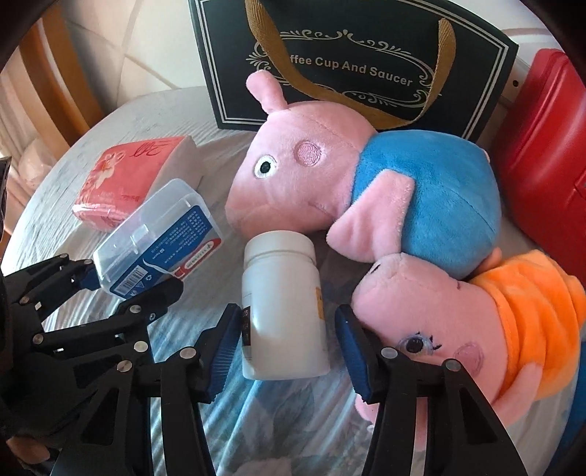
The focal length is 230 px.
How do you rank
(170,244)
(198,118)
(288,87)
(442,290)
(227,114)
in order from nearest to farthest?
(442,290) < (170,244) < (288,87) < (227,114) < (198,118)

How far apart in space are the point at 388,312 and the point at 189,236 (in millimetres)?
113

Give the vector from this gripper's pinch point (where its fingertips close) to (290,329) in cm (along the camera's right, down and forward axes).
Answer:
(0.0, -0.2, -3.5)

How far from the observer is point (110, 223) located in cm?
13.1

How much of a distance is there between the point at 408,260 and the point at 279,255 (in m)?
0.063

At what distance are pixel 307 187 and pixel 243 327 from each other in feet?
0.253

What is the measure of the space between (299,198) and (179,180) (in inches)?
2.98

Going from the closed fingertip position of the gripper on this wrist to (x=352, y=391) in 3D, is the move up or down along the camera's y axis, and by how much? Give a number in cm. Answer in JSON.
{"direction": "down", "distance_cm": 5.1}

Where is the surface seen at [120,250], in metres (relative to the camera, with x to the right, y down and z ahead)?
(-0.093, 0.001, 0.101)

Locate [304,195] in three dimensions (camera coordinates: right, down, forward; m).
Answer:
(0.009, -0.028, 0.115)

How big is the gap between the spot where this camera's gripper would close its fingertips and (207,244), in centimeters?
6.5

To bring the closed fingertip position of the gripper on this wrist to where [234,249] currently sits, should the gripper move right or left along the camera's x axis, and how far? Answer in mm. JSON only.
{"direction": "left", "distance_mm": 40}

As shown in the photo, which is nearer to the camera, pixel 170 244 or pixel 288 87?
pixel 170 244

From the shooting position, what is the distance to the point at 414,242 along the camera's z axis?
0.093 meters

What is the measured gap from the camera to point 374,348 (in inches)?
3.14

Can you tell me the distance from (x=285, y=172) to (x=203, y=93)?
1.032 ft

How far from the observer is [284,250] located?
0.114 m

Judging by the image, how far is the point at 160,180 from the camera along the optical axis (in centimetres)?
13.3

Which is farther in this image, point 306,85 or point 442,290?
point 306,85

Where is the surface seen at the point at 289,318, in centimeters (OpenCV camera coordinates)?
(0.1, 3.0, 9.6)

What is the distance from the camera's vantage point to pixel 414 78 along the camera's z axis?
0.114m

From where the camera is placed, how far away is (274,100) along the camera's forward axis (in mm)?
118

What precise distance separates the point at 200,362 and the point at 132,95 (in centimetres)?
60.3

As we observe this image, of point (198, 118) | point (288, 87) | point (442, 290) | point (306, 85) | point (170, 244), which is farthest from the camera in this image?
point (198, 118)

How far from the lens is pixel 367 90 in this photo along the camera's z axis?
142mm

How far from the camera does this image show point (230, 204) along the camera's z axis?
0.132 metres

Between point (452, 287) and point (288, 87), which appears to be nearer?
point (452, 287)
